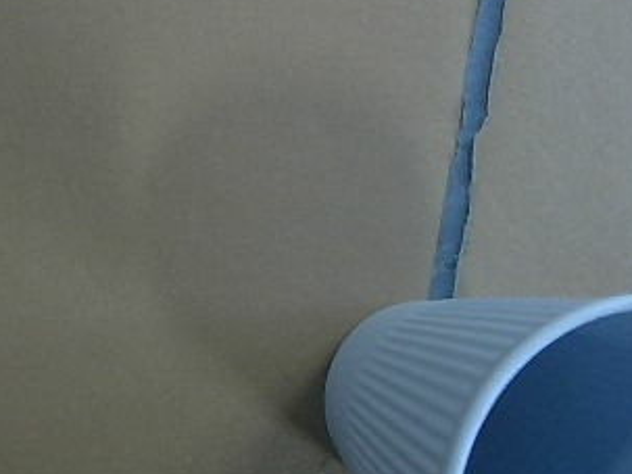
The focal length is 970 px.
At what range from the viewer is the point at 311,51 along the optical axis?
0.901 feet

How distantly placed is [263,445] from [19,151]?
0.348ft

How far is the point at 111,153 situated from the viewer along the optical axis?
0.259 meters

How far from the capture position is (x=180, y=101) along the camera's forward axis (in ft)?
0.866

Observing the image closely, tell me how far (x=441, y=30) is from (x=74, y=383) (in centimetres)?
14.6

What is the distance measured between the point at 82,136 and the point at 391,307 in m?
0.100

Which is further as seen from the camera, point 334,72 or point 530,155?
point 530,155

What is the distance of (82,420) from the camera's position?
26.0cm

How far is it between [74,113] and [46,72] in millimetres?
13

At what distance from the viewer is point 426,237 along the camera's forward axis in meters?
0.289

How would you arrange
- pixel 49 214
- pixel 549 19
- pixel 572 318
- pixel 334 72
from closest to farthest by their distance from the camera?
pixel 572 318, pixel 49 214, pixel 334 72, pixel 549 19

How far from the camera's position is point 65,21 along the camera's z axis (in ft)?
0.830

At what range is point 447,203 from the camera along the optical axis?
0.953 ft

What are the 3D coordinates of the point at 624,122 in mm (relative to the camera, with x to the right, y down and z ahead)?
(96, -36, 308)

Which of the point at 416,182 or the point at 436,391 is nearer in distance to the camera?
the point at 436,391

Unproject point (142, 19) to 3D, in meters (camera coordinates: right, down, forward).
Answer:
(-0.047, -0.059, 0.260)

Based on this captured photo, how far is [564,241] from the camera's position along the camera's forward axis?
303 mm

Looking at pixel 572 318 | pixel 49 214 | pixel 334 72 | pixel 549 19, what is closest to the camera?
pixel 572 318

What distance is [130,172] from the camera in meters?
0.261

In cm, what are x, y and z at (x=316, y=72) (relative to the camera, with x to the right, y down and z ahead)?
(0.0, -4.7, 27.6)

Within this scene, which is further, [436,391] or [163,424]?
[163,424]

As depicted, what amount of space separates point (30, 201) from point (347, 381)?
0.096 metres
